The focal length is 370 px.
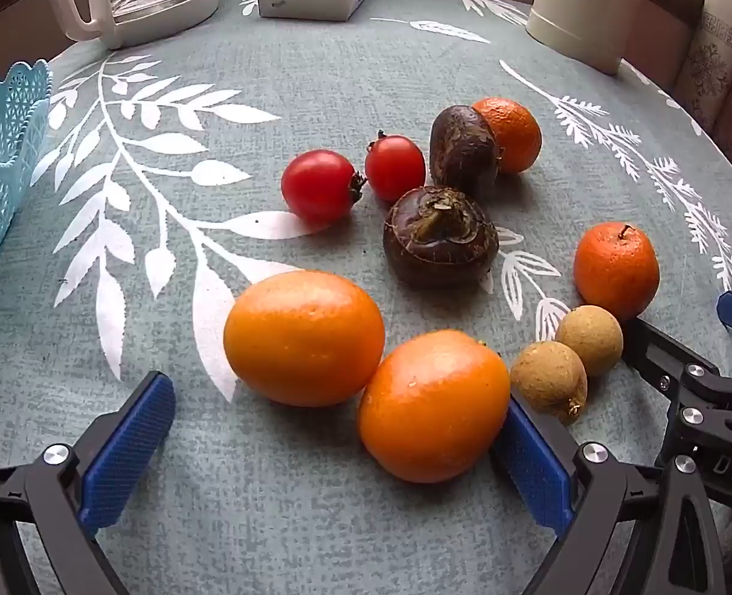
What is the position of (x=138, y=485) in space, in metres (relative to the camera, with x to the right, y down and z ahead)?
(-0.066, 0.059, 0.086)

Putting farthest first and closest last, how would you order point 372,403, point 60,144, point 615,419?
point 60,144 > point 615,419 > point 372,403

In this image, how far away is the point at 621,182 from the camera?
181mm

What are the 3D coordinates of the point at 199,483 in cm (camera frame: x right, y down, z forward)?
(-4.6, 5.5, 9.0)

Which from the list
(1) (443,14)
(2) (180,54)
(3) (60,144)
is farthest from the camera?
(1) (443,14)

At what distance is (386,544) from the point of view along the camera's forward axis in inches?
3.41

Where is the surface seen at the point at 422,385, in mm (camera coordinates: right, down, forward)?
(13, 21, 85)

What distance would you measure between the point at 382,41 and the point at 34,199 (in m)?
0.268

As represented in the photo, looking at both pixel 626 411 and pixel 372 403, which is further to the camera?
pixel 626 411

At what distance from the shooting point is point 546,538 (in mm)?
87

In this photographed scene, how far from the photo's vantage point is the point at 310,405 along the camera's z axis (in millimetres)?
98

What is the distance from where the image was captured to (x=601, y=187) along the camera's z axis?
0.177 metres

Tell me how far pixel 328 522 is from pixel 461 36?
1.172 ft

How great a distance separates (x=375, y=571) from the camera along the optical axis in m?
0.082

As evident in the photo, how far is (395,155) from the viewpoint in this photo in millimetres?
140

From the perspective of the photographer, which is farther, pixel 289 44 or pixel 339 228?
pixel 289 44

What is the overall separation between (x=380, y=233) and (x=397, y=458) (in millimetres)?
90

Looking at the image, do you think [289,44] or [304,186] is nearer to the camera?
[304,186]

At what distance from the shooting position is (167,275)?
0.417ft

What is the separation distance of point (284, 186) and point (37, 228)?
138mm

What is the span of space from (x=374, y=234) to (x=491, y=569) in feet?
0.417

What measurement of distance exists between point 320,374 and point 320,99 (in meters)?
0.169

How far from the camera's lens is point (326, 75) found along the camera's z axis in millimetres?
207
